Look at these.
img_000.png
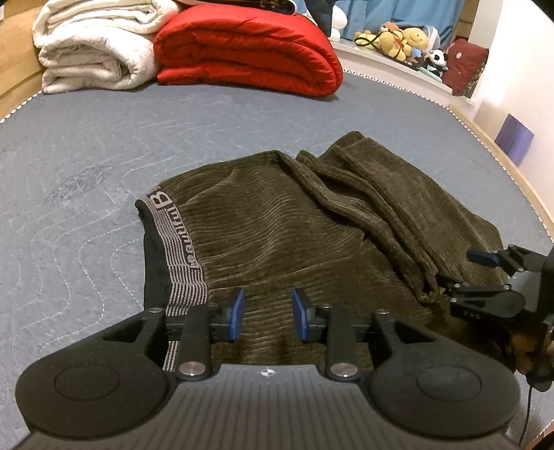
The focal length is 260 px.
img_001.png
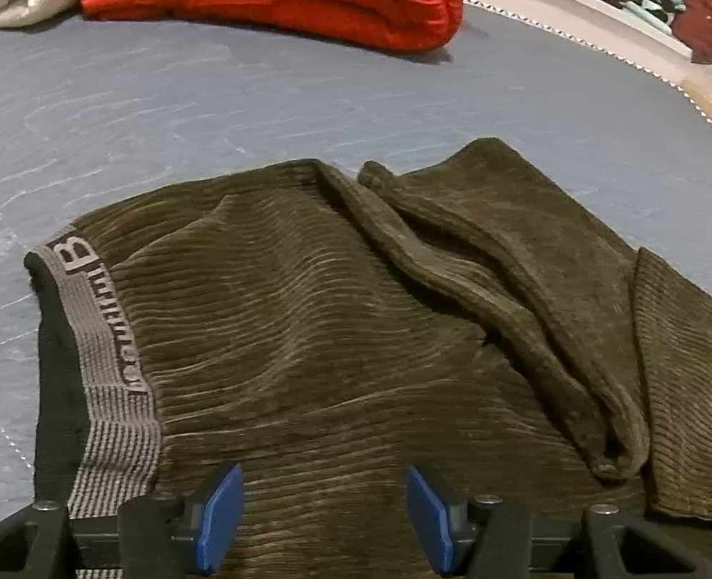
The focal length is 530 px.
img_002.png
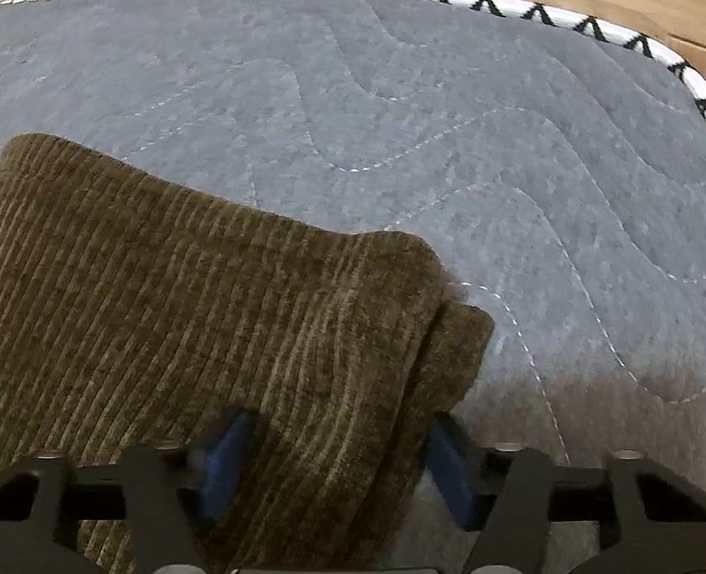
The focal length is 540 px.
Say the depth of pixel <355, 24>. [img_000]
~136.9 cm
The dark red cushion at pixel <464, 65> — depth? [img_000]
~97.3 cm
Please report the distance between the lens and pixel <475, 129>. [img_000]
~97.7 cm
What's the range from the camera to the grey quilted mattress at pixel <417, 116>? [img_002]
~22.9 cm
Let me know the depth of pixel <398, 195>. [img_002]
~20.5 cm
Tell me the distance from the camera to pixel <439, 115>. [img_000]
~99.1 cm
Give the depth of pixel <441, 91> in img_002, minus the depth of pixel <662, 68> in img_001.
-106.1 cm
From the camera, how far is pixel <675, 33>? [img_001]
~128.4 cm
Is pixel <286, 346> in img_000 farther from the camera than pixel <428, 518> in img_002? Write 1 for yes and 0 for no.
1
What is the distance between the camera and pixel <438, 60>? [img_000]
~110.2 cm
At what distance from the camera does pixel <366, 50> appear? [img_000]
~115.5 cm
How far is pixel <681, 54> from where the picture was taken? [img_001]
~125.5 cm
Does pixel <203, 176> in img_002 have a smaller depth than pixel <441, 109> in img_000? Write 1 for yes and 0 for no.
1
